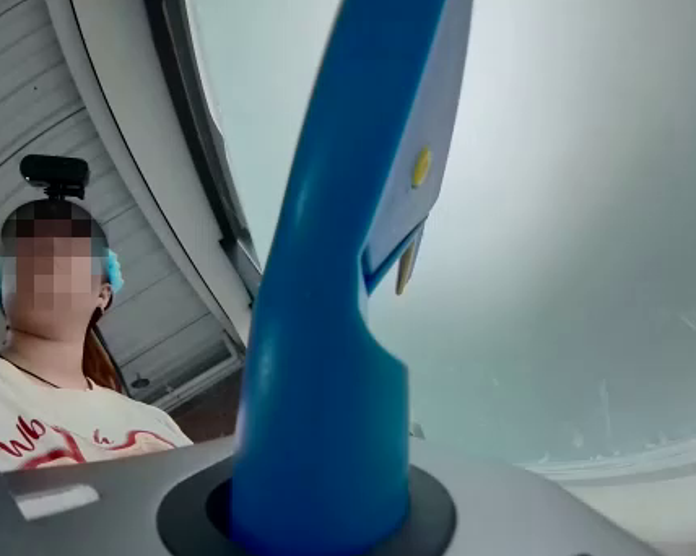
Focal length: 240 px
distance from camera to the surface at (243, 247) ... 157 centimetres.
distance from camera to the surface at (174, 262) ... 214 centimetres.
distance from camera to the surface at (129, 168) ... 115 centimetres.
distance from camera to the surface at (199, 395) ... 282 centimetres.
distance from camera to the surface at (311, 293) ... 6 centimetres.
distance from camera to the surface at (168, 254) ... 203 centimetres.
